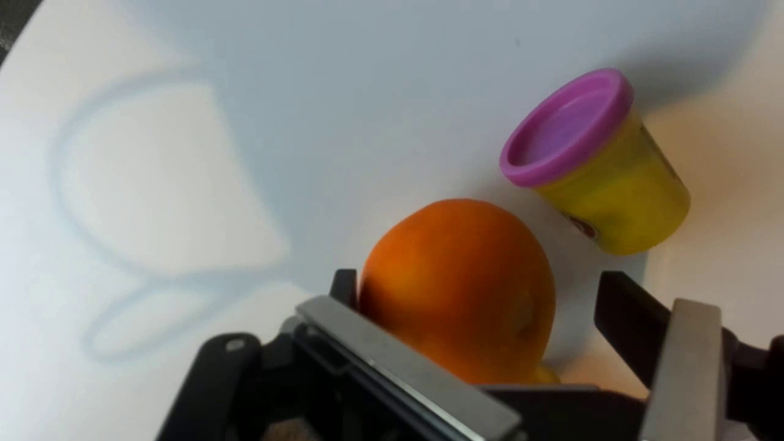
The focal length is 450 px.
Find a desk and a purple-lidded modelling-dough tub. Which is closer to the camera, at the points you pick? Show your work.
Desk: pixel (177, 158), depth ~ 20.5 cm
Purple-lidded modelling-dough tub: pixel (613, 177), depth ~ 14.7 cm
Comparison: 14.7 < 20.5
Closer: purple-lidded modelling-dough tub
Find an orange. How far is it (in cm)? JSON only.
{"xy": [460, 263], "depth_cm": 14.7}
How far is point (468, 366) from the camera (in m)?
0.142
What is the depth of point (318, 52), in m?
0.187
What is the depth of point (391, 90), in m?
0.189
